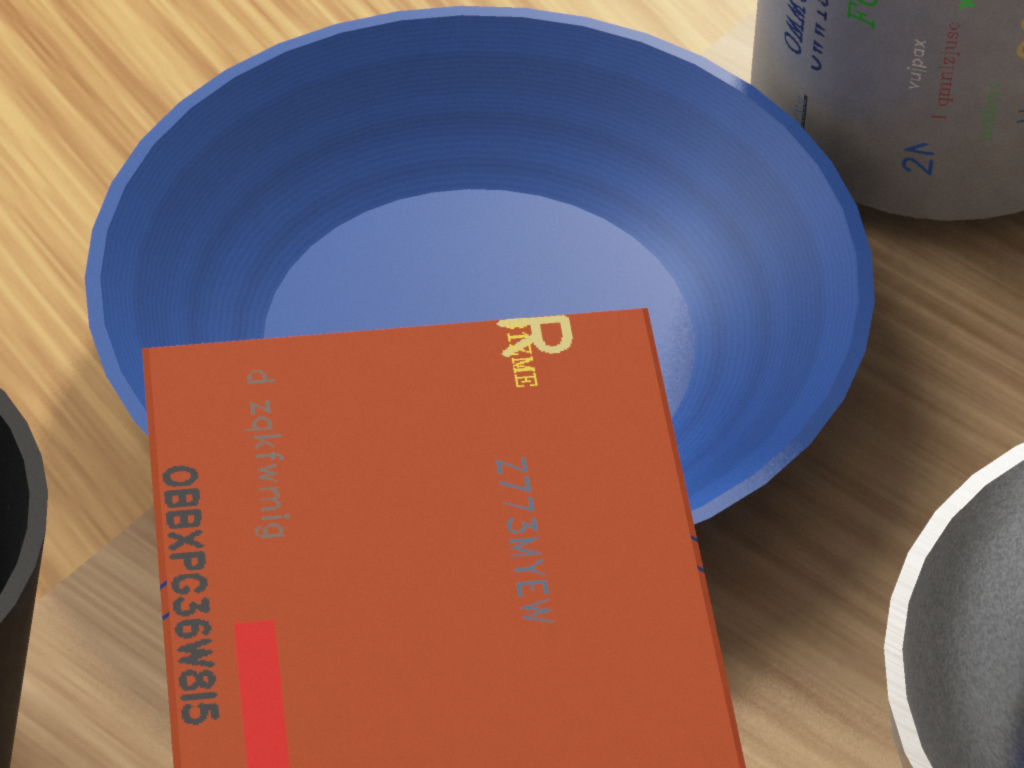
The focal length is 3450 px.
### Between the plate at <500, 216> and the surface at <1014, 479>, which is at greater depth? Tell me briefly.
The plate at <500, 216> is further.

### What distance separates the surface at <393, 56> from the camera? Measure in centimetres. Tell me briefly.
Roughly 71.5 cm from the viewpoint.

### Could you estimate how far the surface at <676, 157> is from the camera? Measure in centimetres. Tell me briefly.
Somewhere near 70.5 cm.

